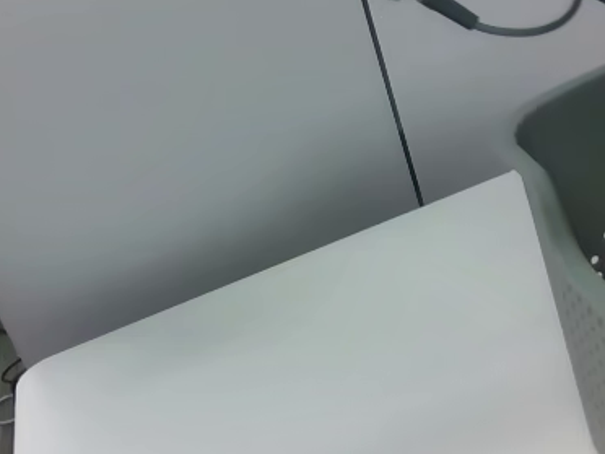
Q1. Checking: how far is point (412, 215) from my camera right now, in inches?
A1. ~32.0 inches.

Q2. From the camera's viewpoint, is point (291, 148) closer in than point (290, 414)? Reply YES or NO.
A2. NO.

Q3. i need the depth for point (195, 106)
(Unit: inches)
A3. ~31.4 inches.

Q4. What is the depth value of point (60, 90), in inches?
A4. ~30.3 inches.

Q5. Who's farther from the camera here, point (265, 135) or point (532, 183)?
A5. Point (265, 135).

